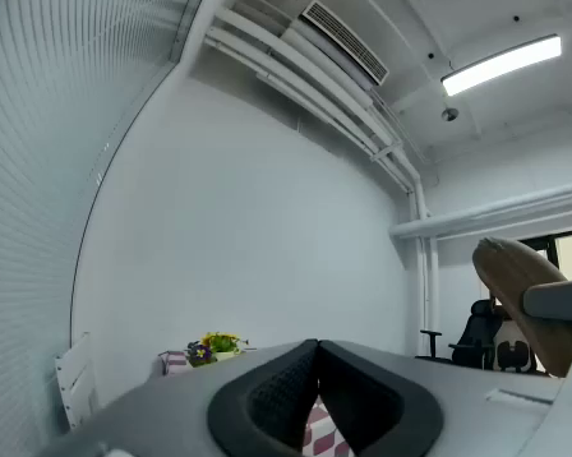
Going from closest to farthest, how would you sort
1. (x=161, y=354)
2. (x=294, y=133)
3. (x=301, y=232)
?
(x=161, y=354)
(x=301, y=232)
(x=294, y=133)

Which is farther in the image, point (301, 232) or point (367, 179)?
point (367, 179)

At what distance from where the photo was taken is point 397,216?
2.731m

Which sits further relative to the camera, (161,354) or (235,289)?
(235,289)

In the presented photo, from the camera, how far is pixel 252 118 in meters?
1.513

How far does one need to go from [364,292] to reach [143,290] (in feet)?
6.140

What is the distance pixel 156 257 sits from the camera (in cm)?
94.7

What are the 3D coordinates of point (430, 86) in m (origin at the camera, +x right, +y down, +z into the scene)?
(1.432, -1.565, 1.451)

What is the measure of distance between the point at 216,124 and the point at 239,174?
0.418m

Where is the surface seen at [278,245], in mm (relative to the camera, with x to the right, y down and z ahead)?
(-52, 123, 1388)

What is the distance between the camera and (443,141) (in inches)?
86.47

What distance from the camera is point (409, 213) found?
2.626 meters

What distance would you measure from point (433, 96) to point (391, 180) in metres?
1.469

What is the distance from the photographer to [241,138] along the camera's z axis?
1.415 meters

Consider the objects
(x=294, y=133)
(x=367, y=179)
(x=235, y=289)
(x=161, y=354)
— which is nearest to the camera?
(x=161, y=354)

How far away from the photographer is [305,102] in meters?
1.524

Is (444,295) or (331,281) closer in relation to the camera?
(331,281)

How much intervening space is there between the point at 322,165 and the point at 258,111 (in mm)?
775

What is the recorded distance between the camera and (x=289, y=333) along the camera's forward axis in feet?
4.090

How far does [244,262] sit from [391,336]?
6.914 ft

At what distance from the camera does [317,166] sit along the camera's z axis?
182.8 centimetres

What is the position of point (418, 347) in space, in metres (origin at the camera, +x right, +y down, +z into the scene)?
(1.684, 1.547, 1.842)

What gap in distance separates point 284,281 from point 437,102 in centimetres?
273.4
